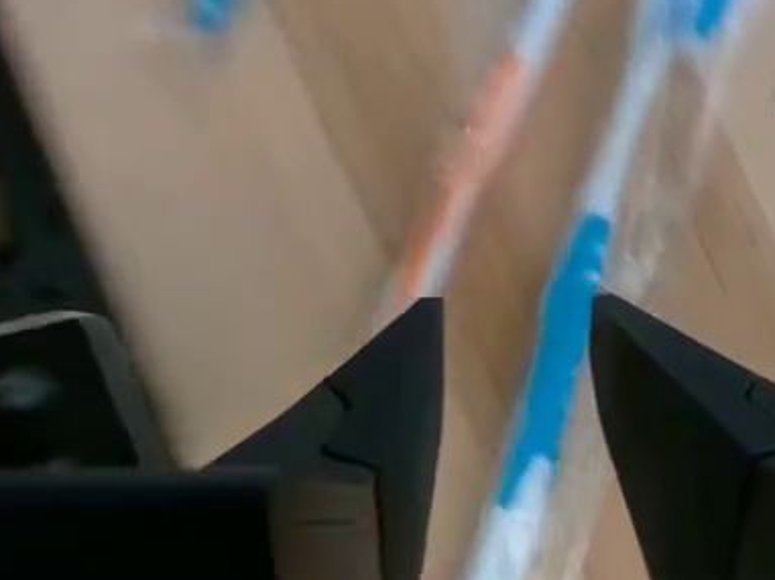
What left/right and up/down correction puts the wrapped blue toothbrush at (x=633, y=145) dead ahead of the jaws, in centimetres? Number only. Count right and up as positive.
2.2, 2.4
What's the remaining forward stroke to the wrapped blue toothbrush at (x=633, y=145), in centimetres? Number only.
3.0
